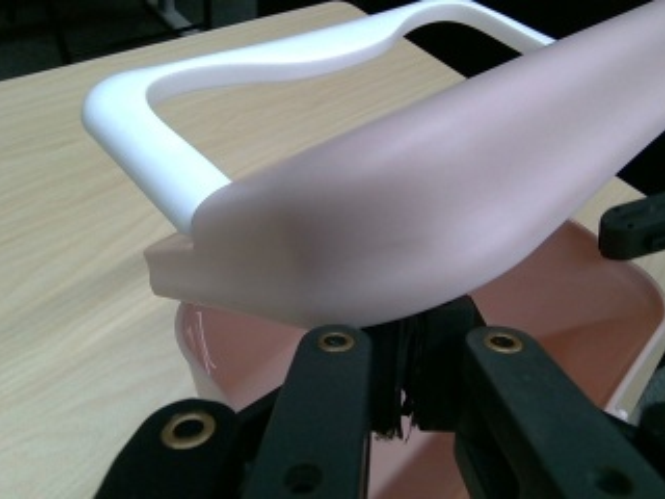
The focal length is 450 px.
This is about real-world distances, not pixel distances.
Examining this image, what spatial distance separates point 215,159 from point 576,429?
0.416 metres

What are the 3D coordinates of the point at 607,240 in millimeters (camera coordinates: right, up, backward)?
(143, 5, -227)

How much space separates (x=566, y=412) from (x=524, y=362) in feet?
0.038

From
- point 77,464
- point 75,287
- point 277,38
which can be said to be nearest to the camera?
point 77,464

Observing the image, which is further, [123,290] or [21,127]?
[21,127]

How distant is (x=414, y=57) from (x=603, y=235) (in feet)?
1.509

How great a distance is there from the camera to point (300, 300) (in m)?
0.088

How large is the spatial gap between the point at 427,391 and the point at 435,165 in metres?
0.041

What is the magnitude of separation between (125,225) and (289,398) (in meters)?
0.347

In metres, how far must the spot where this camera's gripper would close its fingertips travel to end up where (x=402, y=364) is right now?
0.032

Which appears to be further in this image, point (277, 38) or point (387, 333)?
point (277, 38)

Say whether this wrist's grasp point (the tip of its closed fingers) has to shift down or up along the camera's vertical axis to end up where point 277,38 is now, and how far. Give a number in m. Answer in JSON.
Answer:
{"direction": "up", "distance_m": 0.280}

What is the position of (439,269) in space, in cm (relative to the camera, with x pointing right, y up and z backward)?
(1.9, -0.3, -7.9)

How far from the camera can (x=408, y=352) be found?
86 mm

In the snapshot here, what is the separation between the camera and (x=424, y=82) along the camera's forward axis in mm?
576

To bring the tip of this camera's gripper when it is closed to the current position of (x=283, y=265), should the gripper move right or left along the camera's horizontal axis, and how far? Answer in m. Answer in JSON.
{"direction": "left", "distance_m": 0.024}

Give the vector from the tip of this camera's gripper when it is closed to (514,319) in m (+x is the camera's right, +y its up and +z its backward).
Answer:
(0.113, -0.041, -0.197)

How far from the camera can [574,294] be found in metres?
0.278

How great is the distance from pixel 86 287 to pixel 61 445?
0.355ft

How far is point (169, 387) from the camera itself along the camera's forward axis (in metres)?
0.294

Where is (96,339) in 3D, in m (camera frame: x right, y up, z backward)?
(-0.156, -0.060, -0.306)

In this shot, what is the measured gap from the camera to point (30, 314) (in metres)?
0.310

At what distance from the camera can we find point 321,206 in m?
0.077

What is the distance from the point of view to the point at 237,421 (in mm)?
61

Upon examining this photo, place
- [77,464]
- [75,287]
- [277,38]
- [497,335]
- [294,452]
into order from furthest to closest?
[277,38], [75,287], [77,464], [497,335], [294,452]

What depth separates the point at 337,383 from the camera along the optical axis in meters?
0.064

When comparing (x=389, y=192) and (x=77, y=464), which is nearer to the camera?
(x=389, y=192)
